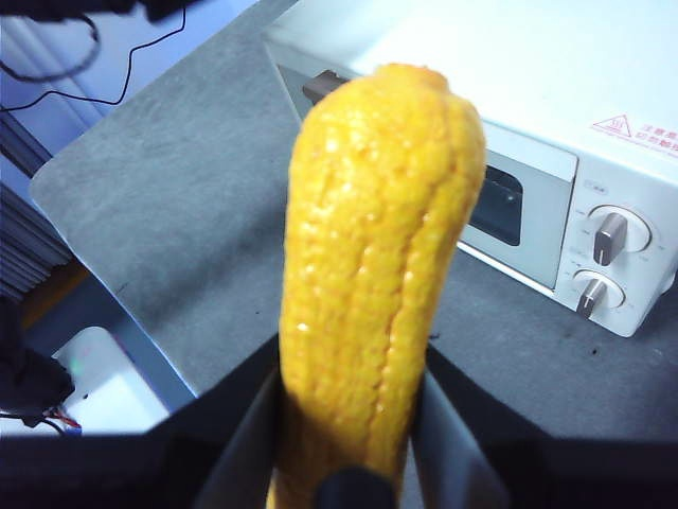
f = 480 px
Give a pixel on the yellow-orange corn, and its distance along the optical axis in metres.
[377, 264], 0.086m
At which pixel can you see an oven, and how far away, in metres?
[552, 65], 0.311m
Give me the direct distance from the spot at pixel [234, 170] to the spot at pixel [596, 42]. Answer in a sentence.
Measured in 3D, the distance from the spot at pixel [234, 170] to the spot at pixel [596, 42] is 0.457m.
